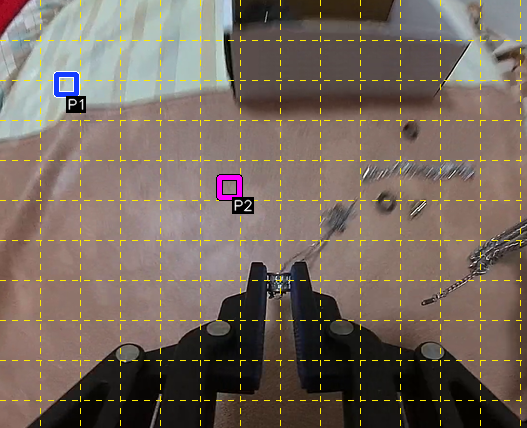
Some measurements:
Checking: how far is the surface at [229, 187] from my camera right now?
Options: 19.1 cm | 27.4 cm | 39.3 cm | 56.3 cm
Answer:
19.1 cm
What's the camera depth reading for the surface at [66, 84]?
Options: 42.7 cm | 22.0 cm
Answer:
22.0 cm
